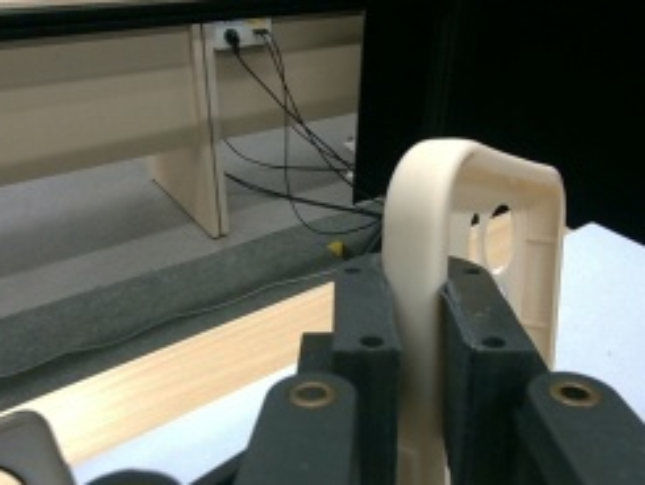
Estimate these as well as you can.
From the camera, how far is pixel (103, 330) in m? Just the number.
1.51
Let me know the depth of pixel (269, 270). Report lengths in m. Just the number.
1.75
Pixel (209, 9) is it farther from camera than pixel (535, 399)?
yep
